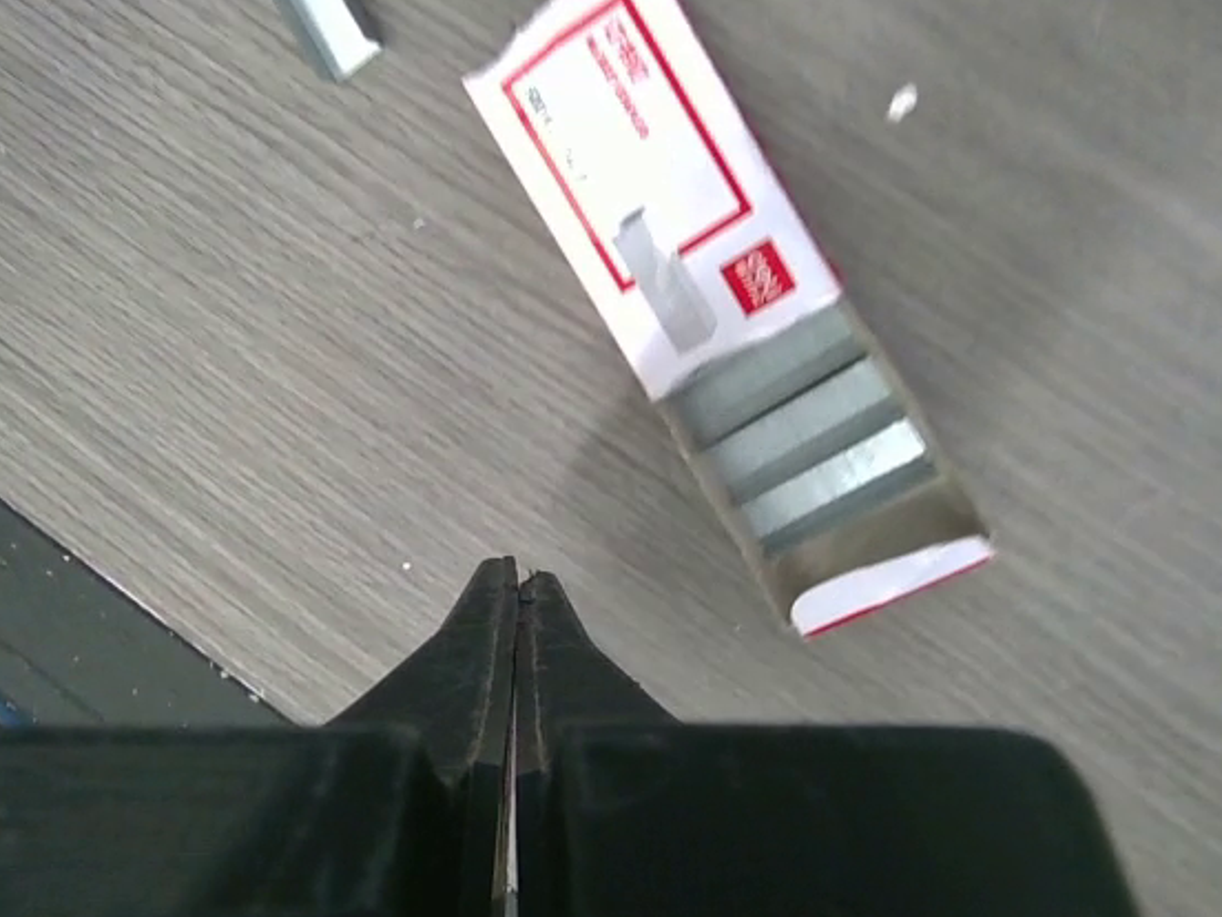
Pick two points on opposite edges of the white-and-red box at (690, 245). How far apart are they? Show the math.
Actual size: about 12.3 cm
Edge pixels: (547, 3), (898, 599)
Size in the image = sqrt((898 - 547)^2 + (599 - 3)^2) = 692 px
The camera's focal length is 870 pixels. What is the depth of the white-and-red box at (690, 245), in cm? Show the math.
Depth = focal length * actual size / size in the image = 870 * 12.3 / 692 = 15.5 cm
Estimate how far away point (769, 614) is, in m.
0.179
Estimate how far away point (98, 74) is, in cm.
18.6
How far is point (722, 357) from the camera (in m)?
0.156
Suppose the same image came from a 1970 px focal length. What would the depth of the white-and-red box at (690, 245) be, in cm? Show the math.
Depth = focal length * actual size / size in the image = 1970 * 12.3 / 692 = 35.0 cm
